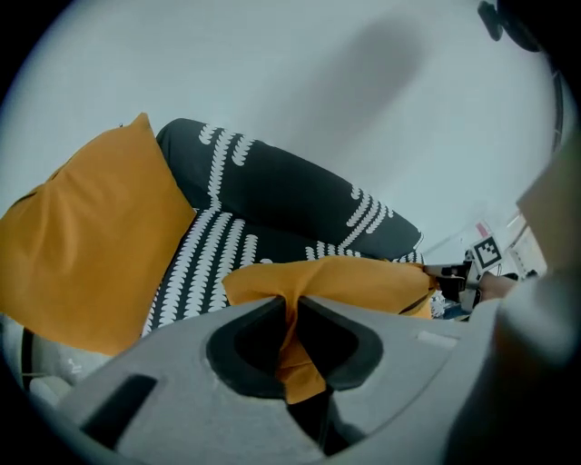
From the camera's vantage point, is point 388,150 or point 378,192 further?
point 378,192

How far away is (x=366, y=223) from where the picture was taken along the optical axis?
618 millimetres

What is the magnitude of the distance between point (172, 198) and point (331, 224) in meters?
0.60

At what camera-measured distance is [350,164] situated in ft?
1.60

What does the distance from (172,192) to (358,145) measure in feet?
2.07

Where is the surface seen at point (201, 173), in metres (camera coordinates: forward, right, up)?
(0.411, -0.313, 0.200)

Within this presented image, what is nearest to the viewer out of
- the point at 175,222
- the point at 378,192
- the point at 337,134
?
the point at 175,222

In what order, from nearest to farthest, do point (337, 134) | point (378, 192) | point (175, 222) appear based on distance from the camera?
point (175, 222), point (337, 134), point (378, 192)

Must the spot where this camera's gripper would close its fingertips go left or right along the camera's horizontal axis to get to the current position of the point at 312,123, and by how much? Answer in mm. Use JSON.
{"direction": "right", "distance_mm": 65}

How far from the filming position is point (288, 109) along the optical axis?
1.145 feet

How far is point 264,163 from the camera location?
0.43 m

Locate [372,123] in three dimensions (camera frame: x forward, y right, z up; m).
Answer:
(0.360, 0.282, 0.366)

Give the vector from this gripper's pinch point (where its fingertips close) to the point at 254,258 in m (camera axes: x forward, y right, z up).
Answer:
(0.365, -0.136, -0.048)

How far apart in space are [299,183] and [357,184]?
274 mm

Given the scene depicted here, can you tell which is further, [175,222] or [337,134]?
[337,134]

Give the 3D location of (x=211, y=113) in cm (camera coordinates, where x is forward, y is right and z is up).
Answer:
(33.8, -26.6, 39.0)

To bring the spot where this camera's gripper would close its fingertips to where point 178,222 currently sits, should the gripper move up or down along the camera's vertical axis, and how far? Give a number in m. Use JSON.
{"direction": "up", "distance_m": 0.075}

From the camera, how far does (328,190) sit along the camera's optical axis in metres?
0.51

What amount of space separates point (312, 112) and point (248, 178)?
1.010 feet

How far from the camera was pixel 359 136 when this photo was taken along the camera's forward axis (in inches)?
15.83

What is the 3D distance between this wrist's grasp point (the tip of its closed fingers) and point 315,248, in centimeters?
54.9

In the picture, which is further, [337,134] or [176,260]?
[337,134]

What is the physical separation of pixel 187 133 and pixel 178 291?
1.629ft

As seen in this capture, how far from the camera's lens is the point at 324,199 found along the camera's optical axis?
0.53 meters

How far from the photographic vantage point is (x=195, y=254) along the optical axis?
38.7cm

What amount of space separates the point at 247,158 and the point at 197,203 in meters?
0.27

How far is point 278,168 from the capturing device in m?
0.45
